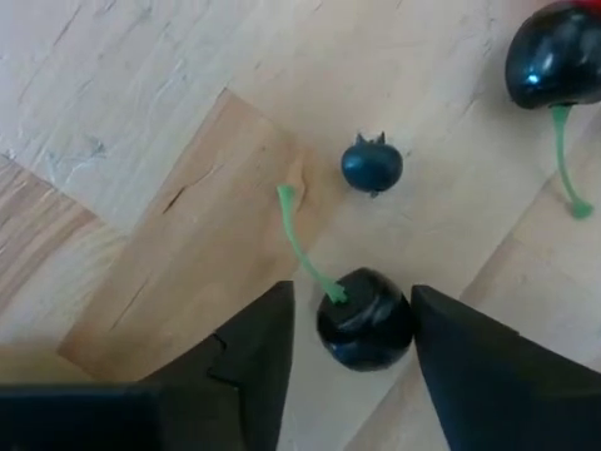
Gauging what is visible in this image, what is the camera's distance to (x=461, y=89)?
4.18 inches

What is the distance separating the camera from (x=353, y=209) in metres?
0.111

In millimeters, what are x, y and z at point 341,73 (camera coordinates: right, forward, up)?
(11, 106, 40)

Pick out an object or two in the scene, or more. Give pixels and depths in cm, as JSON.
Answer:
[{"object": "dark cherry", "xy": [363, 327], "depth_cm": 9.3}, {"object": "small dark berry", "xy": [372, 165], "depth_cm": 9.8}]

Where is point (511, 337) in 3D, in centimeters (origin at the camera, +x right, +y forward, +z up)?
(3.9, 7.2, -2.1)

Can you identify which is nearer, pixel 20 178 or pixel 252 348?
pixel 252 348

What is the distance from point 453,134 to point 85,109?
0.319ft

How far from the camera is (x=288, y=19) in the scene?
104mm

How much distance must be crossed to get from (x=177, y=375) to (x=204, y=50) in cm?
8.1

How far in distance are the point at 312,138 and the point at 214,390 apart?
72 millimetres

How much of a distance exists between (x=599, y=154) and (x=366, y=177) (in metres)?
0.068

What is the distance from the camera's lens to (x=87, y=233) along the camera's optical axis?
0.111 m

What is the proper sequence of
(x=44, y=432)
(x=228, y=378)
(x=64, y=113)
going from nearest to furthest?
(x=44, y=432)
(x=228, y=378)
(x=64, y=113)

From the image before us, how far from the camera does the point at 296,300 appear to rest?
114mm

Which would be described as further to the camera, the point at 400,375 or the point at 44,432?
the point at 400,375

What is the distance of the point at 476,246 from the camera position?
0.112 m

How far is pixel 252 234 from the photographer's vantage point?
0.112 m

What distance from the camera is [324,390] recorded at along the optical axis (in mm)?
118
